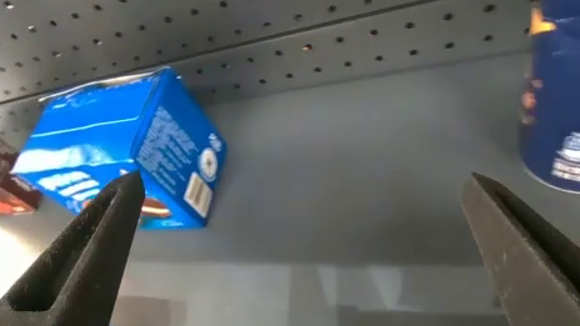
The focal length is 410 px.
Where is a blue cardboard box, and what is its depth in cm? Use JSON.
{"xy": [124, 124], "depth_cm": 25.3}
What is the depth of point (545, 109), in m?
0.200
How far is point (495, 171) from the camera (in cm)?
25.7
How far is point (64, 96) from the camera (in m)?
0.303
